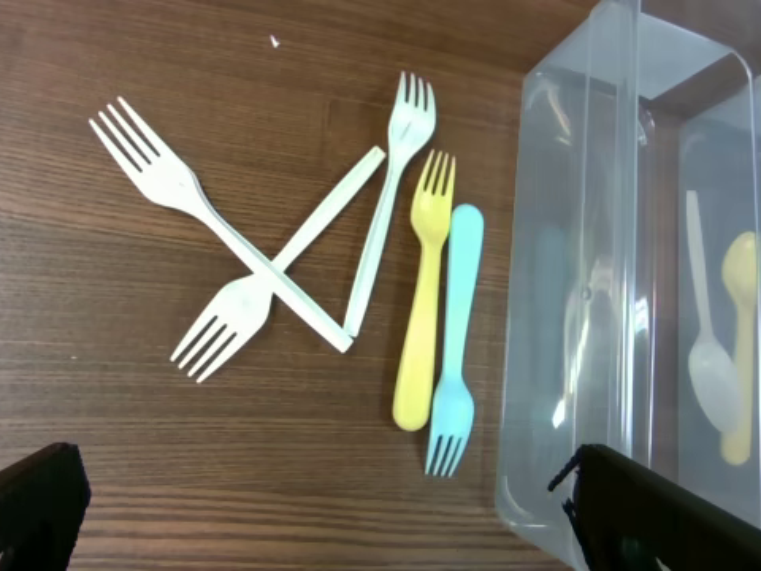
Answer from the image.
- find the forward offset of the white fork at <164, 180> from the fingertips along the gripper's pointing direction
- Something like 19 centimetres.
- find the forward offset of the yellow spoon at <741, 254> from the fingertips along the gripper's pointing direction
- Something like 25 centimetres.
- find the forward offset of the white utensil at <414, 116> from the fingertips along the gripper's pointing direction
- Something like 24 centimetres.
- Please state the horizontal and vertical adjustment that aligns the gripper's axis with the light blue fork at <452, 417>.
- Go 7 centimetres to the right and 12 centimetres down.
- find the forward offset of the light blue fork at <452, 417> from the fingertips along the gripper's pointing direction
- Something like 15 centimetres.
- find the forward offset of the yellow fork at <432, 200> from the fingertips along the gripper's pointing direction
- Something like 22 centimetres.
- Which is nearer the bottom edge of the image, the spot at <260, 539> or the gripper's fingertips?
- The spot at <260, 539> is closer to the bottom edge than the gripper's fingertips.
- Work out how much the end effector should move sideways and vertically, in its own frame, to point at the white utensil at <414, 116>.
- The alignment correction needed for the white utensil at <414, 116> in the gripper's own frame is 5 centimetres to the right and 3 centimetres up.
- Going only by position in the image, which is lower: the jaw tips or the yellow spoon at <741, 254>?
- The jaw tips are lower in the image.
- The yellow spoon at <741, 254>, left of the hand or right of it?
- Looks like right.
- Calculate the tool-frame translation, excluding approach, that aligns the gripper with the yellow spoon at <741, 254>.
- To line the gripper up with the yellow spoon at <741, 254> in its own frame, it should move 28 centimetres to the right and 6 centimetres down.
